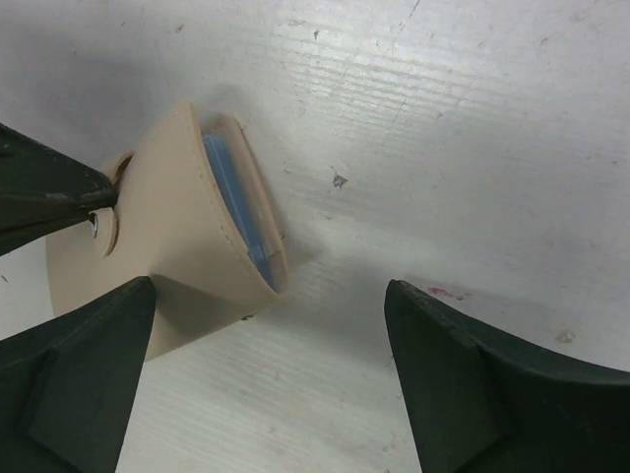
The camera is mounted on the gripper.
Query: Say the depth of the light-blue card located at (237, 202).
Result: Close to 6 inches.
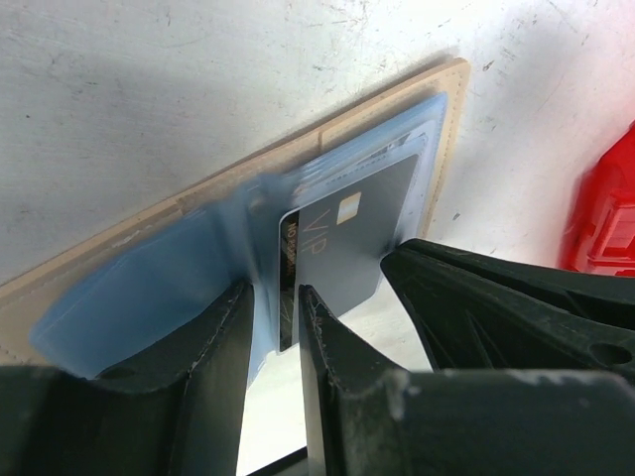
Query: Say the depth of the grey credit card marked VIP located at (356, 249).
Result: Close to 6 inches.
